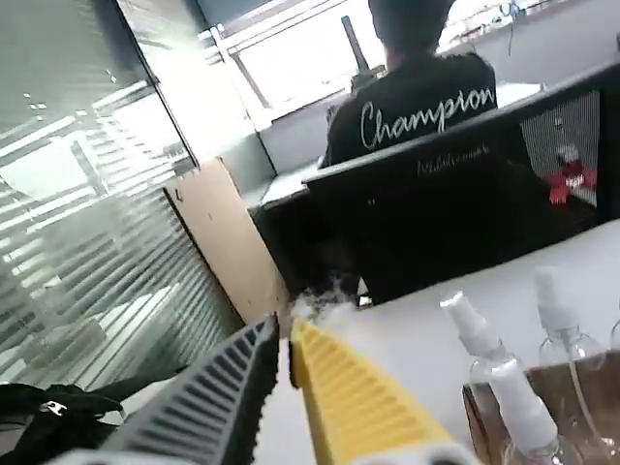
Q: How much more remote from the camera is point (530,76) than point (39,402)? (Unit: centimeters)
A: 159.1
Q: I need to know if point (310,88) is closer than 90 cm to the camera. Yes or no?
A: No
Q: Find which of point (103,208) and point (580,271) lies farther from the camera.
A: point (103,208)
